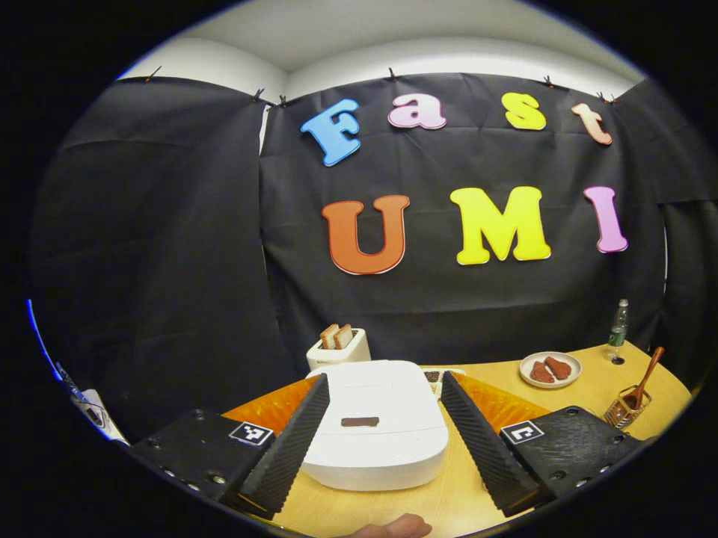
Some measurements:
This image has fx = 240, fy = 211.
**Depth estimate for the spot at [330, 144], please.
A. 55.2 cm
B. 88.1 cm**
B

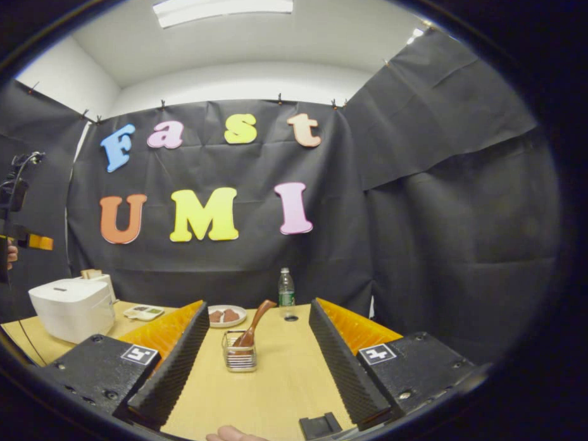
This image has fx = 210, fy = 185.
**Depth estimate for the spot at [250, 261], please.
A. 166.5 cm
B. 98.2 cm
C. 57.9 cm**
B

